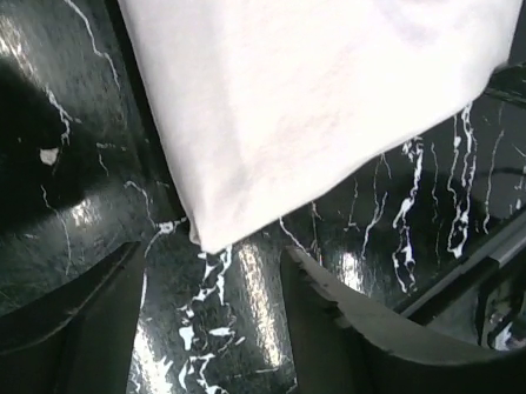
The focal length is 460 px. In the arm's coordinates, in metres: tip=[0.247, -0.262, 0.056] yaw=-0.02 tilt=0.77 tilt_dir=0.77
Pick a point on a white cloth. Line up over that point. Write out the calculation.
White cloth: at (304, 41)
Going straight down, the gripper lands at: (147, 213)
Offset right in the image: about 0.058 m
Offset up in the image: about 0.066 m
Image right, in the arm's axes = (cos(yaw), sin(yaw)) = (cos(-0.02), sin(-0.02)) = (1.000, -0.020)
Image up, in the arm's axes = (-sin(yaw), cos(yaw)) = (0.020, 1.000)
Move = offset right * image right + offset up * image up = 0.058 * (1.000, -0.020) + 0.066 * (0.020, 1.000) = (0.059, 0.065) m
Target = tip + move = (0.247, -0.262) + (0.059, 0.065) = (0.306, -0.197) m
Distance to move = sqrt(0.059^2 + 0.065^2) = 0.088 m
Already lined up (within 0.02 m)? 0.088 >= 0.02, so no
